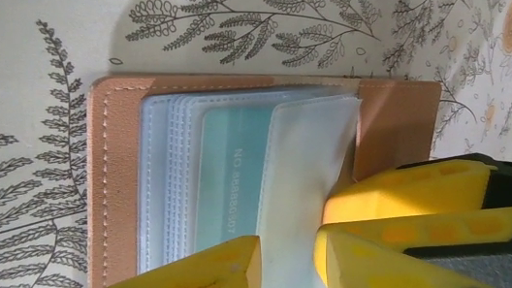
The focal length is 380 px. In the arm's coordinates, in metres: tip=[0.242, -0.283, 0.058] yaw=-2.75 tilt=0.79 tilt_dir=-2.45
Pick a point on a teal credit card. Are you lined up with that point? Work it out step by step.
Teal credit card: pixel (236, 132)
Spot straight below the gripper: (228, 213)
Gap right in the picture ≈ 0.004 m
Gap up in the picture ≈ 0.025 m
Picture right, in the arm's axes = (cos(yaw), sin(yaw)) = (cos(-2.75), sin(-2.75)) = (-0.924, -0.382)
Picture up, in the arm's axes = (-sin(yaw), cos(yaw)) = (0.382, -0.924)
Move = gap right * picture right + gap up * picture up = 0.004 * (-0.924, -0.382) + 0.025 * (0.382, -0.924) = (0.006, -0.025) m
New position = tip + move = (0.242, -0.283) + (0.006, -0.025) = (0.248, -0.308) m
Length of the move = sqrt(0.006^2 + (-0.025)^2) = 0.026 m
Lined up (within 0.02 m)? 0.026 >= 0.02, so no
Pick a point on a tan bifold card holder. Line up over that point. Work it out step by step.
Tan bifold card holder: pixel (397, 109)
Spot straight below the gripper: (228, 213)
Gap right in the picture ≈ 0.091 m
Gap up in the picture ≈ 0.018 m
Picture right, in the arm's axes = (cos(yaw), sin(yaw)) = (cos(-2.75), sin(-2.75)) = (-0.924, -0.382)
Picture up, in the arm's axes = (-sin(yaw), cos(yaw)) = (0.382, -0.924)
Move = gap right * picture right + gap up * picture up = 0.091 * (-0.924, -0.382) + 0.018 * (0.382, -0.924) = (-0.077, -0.051) m
New position = tip + move = (0.242, -0.283) + (-0.077, -0.051) = (0.165, -0.334) m
Length of the move = sqrt((-0.077)^2 + (-0.051)^2) = 0.092 m
Lined up before moving (within 0.02 m)? 0.092 >= 0.02, so no
